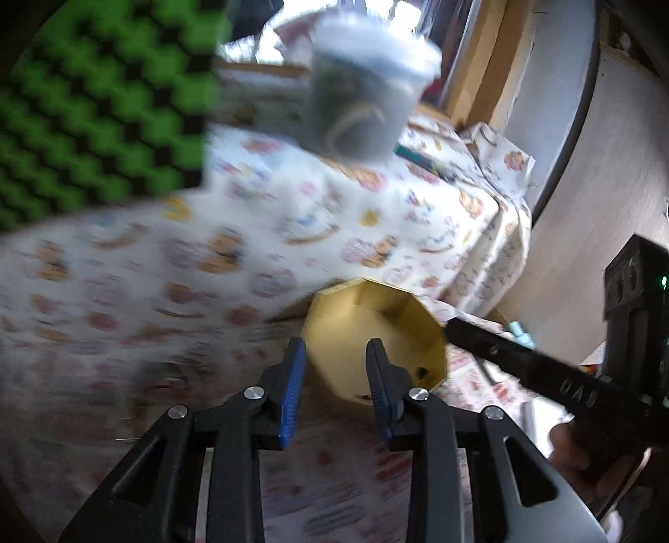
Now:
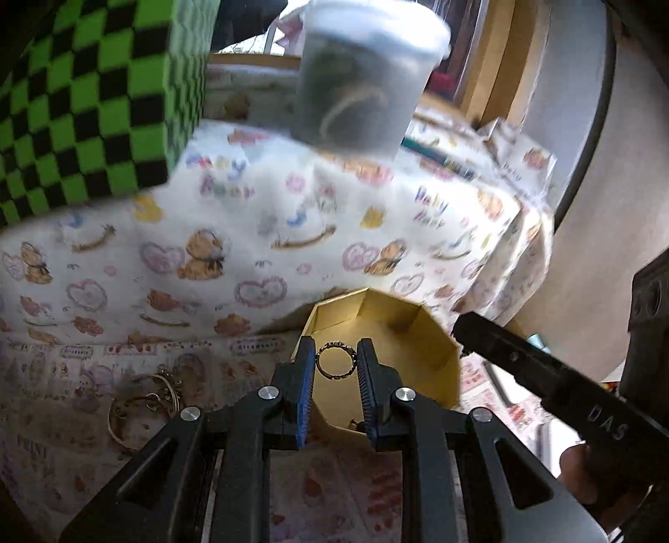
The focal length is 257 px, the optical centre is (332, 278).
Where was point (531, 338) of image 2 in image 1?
[511, 325]
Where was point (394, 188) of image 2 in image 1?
[390, 192]
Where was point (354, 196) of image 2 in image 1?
[356, 199]
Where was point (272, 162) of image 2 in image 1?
[289, 171]
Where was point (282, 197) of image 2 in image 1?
[295, 200]
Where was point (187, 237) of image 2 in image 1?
[210, 235]
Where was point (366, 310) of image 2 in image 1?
[362, 299]
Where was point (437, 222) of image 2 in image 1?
[424, 220]
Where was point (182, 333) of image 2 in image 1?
[196, 324]
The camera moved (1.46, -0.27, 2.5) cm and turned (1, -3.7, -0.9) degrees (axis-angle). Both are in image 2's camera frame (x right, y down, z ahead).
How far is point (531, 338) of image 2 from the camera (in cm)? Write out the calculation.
In image 1: (511, 325)
Lens distortion: too large to triangulate
Depth by eye ≈ 26.6 cm
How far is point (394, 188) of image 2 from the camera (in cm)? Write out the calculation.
In image 1: (390, 192)
Lens distortion: too large to triangulate
Depth by eye ≈ 14.3 cm
